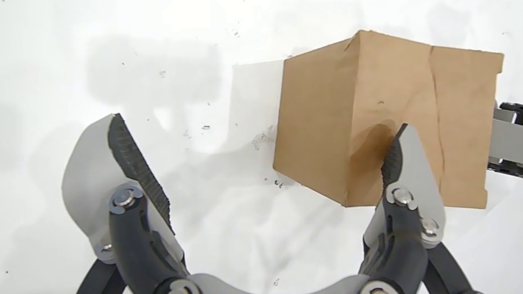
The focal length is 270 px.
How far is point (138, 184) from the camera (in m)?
0.089
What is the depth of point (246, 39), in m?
0.178
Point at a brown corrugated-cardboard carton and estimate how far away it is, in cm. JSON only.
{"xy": [347, 95], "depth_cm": 11.8}
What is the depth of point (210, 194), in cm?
17.1
